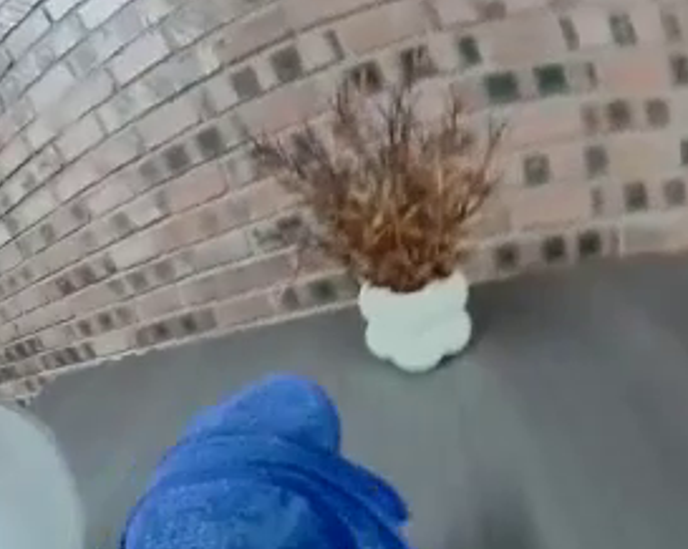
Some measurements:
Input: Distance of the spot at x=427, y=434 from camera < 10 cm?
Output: no
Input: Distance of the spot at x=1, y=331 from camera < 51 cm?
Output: no
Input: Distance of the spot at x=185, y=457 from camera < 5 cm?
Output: no
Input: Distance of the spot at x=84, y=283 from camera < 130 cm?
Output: yes
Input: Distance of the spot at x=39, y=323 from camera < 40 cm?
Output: no
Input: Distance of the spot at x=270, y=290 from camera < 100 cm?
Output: yes
